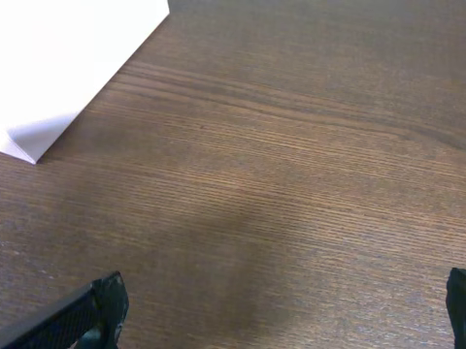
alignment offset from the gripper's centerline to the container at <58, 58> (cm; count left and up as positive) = (13.9, 5.5)
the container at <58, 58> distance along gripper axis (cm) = 13.6
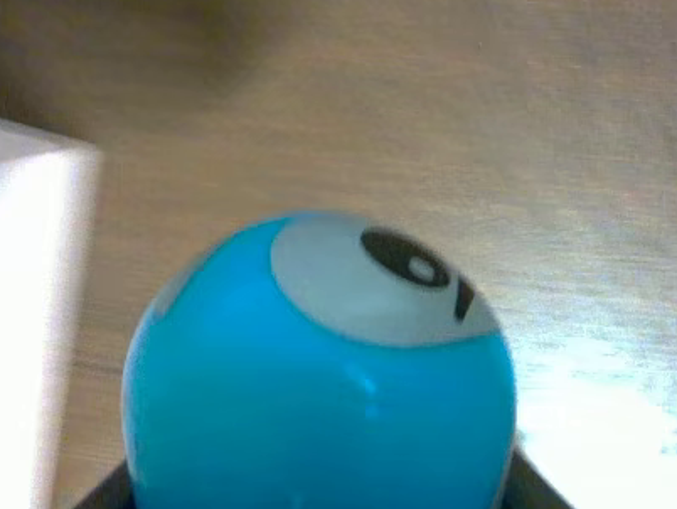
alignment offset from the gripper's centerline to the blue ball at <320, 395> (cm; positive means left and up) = (-0.2, 2.9)
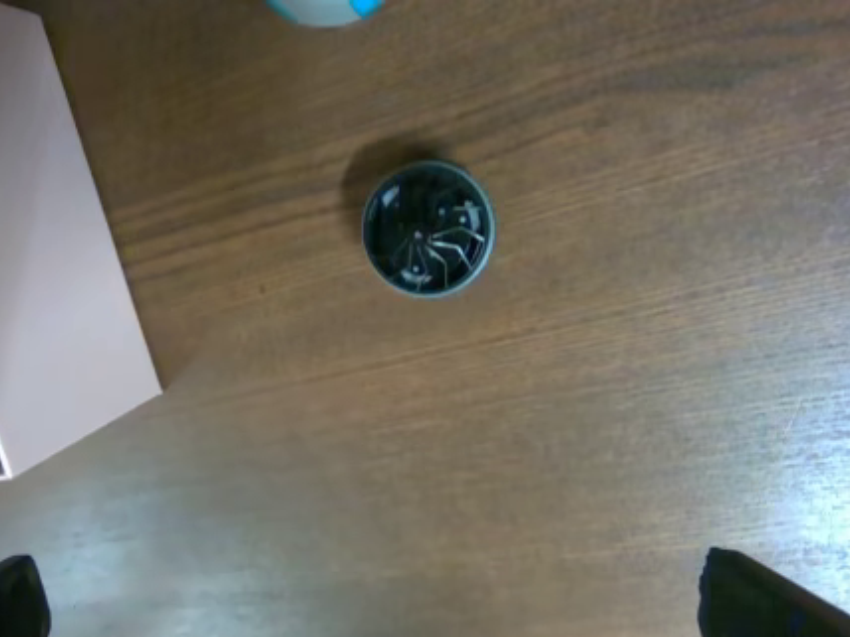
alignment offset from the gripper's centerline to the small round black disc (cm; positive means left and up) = (-2.6, 0.9)
